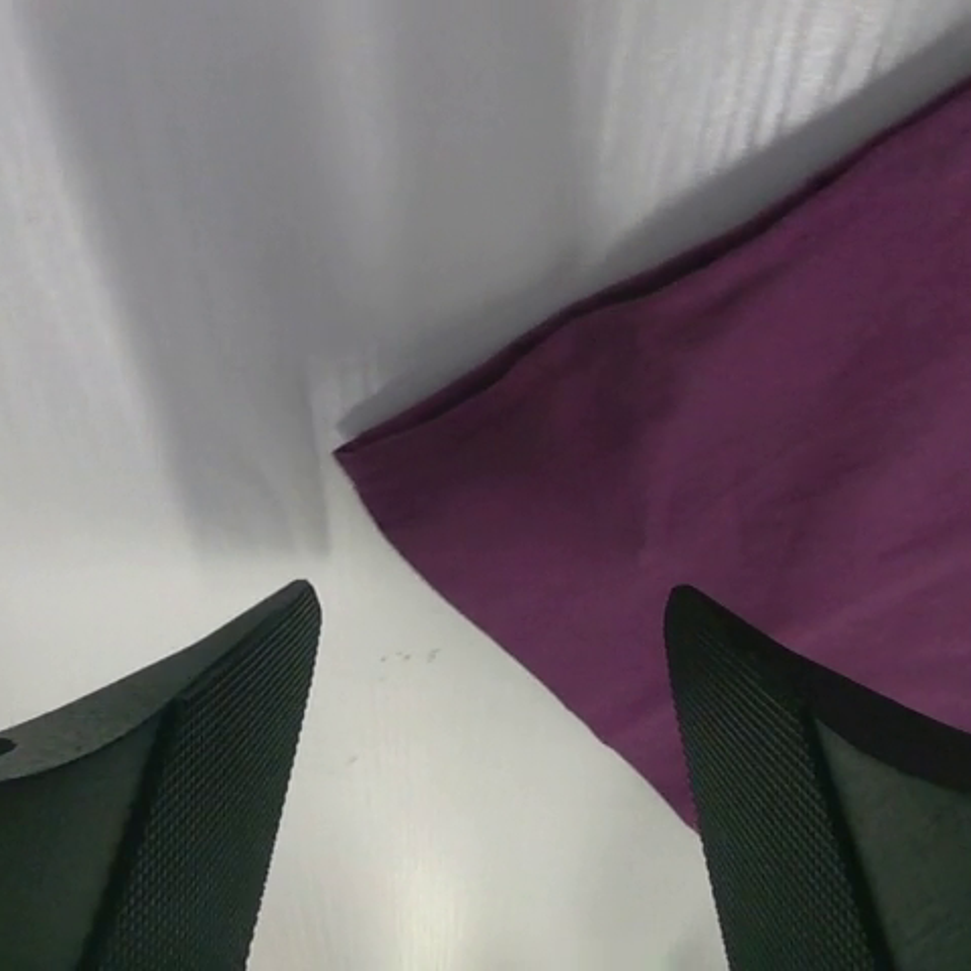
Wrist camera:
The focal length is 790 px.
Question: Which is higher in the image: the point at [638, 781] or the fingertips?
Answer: The fingertips.

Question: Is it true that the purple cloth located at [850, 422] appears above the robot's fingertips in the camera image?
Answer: Yes.

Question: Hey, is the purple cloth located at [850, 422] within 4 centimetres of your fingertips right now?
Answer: No.

